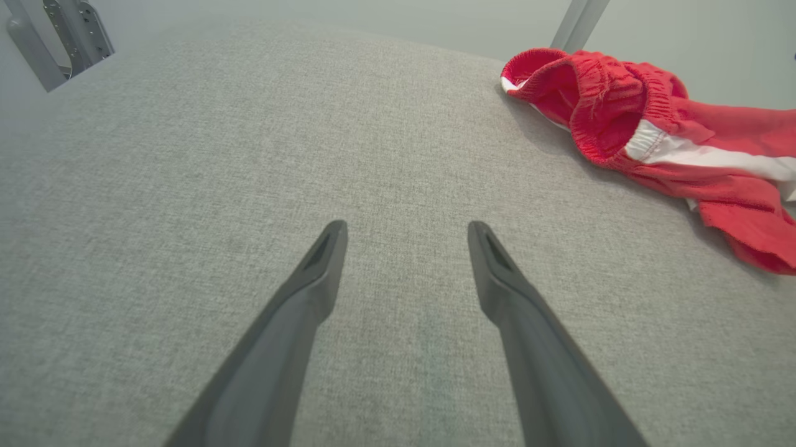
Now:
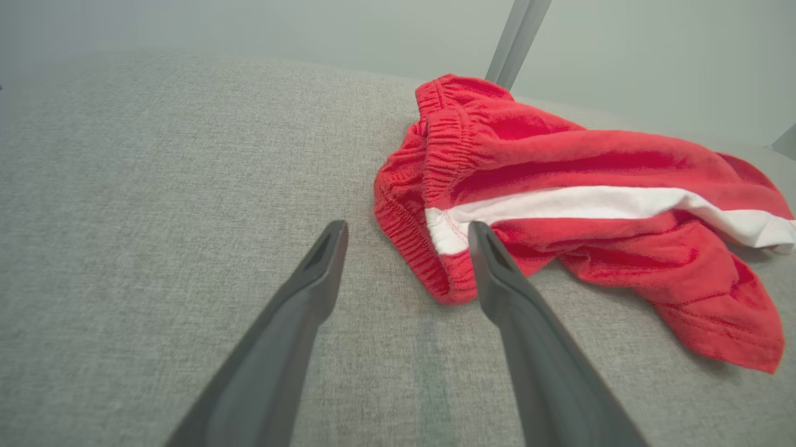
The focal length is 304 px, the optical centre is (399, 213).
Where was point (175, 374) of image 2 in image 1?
[306, 210]
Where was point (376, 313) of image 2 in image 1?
[445, 198]
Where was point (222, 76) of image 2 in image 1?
[320, 37]
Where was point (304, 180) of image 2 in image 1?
[390, 111]
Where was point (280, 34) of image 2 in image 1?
[352, 16]
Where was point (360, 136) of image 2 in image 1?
[433, 87]
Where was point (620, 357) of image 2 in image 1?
[641, 261]
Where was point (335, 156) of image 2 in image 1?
[413, 98]
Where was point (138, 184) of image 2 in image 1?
[269, 100]
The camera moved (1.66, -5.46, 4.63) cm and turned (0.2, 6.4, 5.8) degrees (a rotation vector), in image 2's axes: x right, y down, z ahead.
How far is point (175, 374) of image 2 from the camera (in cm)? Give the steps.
Same point in image 1: (306, 210)
Lens distortion: too large to triangulate
Depth ≈ 10.7 cm
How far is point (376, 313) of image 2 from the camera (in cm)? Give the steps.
Same point in image 1: (445, 198)
Lens distortion: small
With the camera's turn undone = (445, 198) rotated by (-0.2, -6.4, -5.8) degrees = (409, 196)
Disparity in y = 196 - 313 = -117 px
Pixels from centre = 196 - 213 = -17 px
Depth = (focal length * move down - pixels from centre * move ahead) / disparity = (304 * (-5.46) - (-17) * 4.63) / (-117) = (-1659.84 - (-78.71)) / (-117) = -1581.13 / (-117) = 13.5 cm
